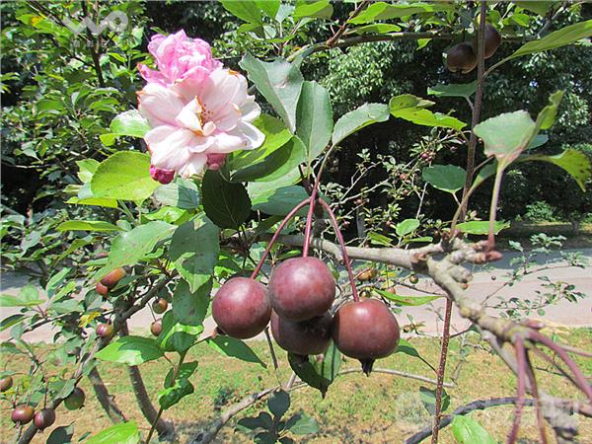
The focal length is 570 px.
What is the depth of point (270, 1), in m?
0.289
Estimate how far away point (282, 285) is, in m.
0.184
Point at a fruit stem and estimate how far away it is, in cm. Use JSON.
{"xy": [342, 248], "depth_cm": 19.6}
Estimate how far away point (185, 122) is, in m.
0.203
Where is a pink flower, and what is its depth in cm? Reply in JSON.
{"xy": [199, 121], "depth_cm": 20.7}
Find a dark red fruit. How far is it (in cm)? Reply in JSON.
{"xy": [365, 332], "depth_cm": 18.6}
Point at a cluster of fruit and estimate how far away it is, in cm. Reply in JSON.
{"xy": [305, 314], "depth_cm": 18.2}
